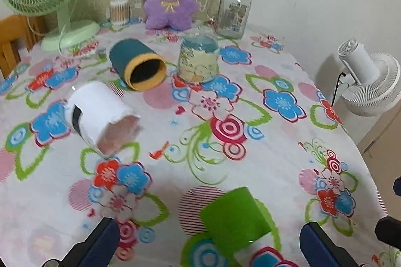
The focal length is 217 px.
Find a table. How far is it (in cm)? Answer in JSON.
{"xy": [276, 138], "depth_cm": 29.7}
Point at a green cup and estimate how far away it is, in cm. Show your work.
Position in the image: (234, 220)
Endpoints: (221, 195), (251, 242)
Apparent size = √((251 − 221)² + (242 − 195)²) = 56 px
Real size ≈ 4.5 cm
Depth = focal length × real size / apparent size = 217 × 4.5 / 56 = 17.4 cm
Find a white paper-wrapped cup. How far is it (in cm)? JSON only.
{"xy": [102, 119], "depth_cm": 19.2}
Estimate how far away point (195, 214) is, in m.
0.21
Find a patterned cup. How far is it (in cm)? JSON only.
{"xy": [198, 61], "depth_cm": 30.6}
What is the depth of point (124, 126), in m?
0.22
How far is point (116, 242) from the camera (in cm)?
10.3
